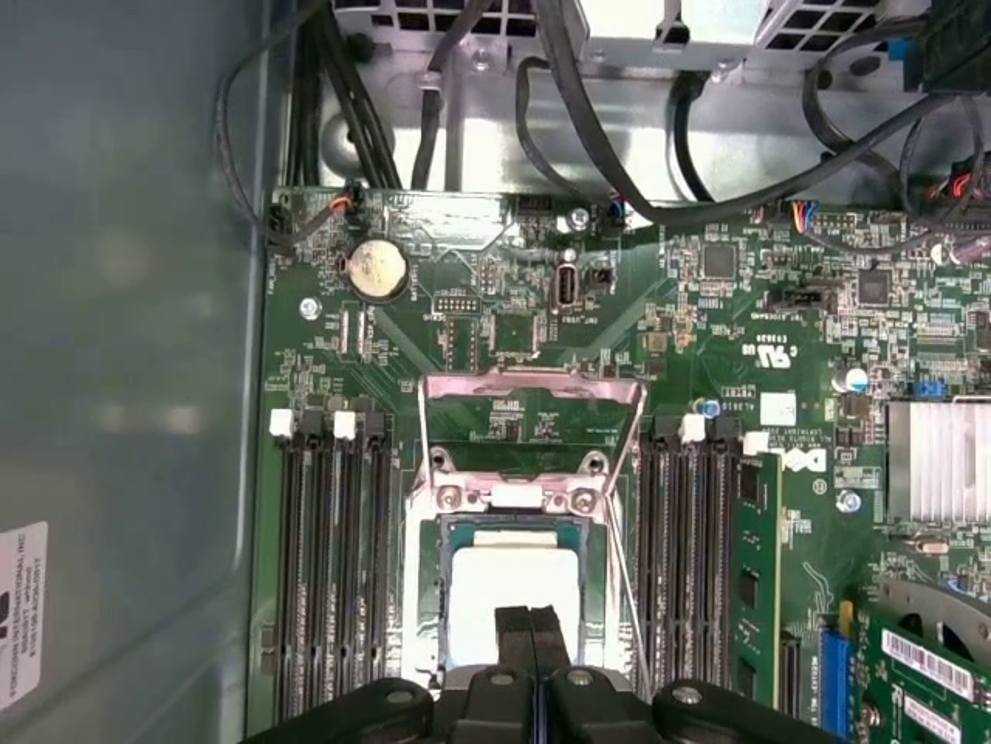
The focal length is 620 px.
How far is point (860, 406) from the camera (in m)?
0.219
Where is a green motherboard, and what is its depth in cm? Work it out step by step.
Pixel: (480, 355)
Edge pixels: (259, 461), (891, 470)
Span in pixels = √((891 - 259)² + (470 - 461)²) = 632 px
Real span ≈ 22.6 cm
Depth = focal length × real span / span in pixels = 620 × 22.6 / 632 = 22.2 cm
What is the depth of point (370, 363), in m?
0.217
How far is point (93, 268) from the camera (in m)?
0.124
